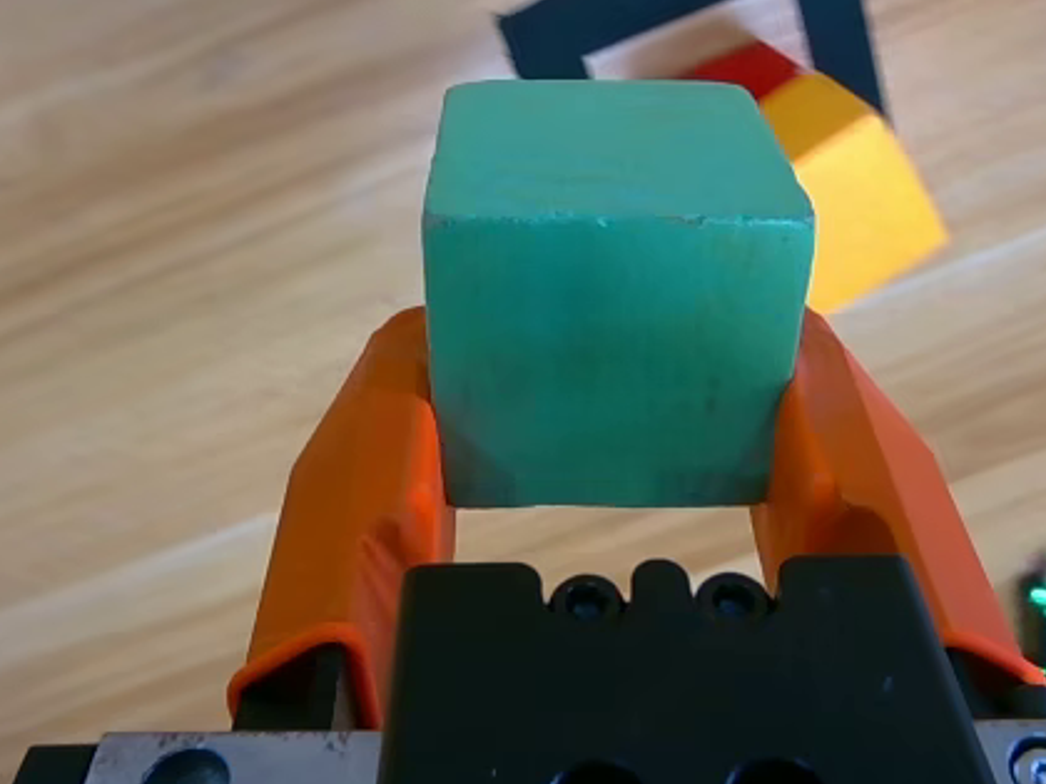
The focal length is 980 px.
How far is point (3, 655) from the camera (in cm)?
35.8
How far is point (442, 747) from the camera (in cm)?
6.5
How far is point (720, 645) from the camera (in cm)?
7.3
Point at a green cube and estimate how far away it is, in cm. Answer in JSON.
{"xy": [611, 287], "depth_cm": 10.2}
